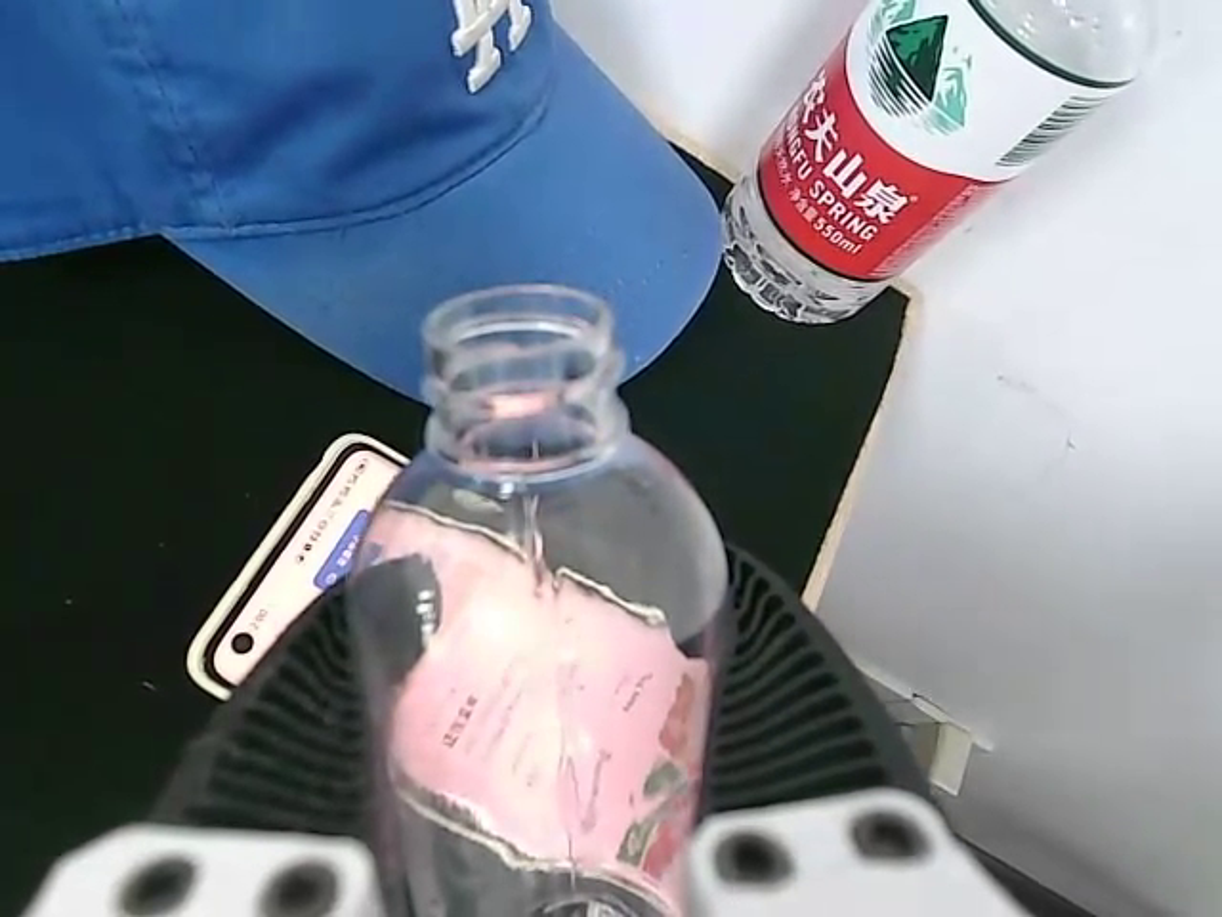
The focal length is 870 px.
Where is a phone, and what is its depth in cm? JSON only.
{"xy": [296, 574], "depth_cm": 22.0}
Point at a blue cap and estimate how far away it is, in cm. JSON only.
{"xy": [327, 134], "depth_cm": 20.1}
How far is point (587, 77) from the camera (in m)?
0.265
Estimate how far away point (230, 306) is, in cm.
23.7
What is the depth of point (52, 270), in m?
0.227
